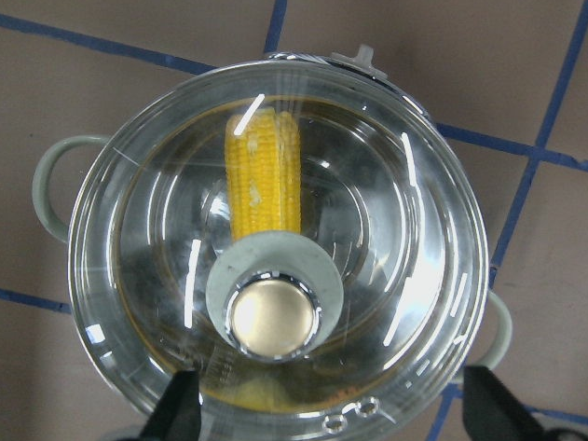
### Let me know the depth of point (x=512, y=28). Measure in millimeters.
Roughly 349 millimeters

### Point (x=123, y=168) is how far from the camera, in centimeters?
Roughly 24.9 centimeters

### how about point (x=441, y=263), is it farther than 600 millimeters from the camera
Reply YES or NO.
NO

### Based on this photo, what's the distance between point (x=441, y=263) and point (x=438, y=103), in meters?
Roughly 0.157 meters

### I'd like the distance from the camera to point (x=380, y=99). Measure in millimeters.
Roughly 235 millimeters

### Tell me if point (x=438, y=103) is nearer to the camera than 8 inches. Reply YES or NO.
NO

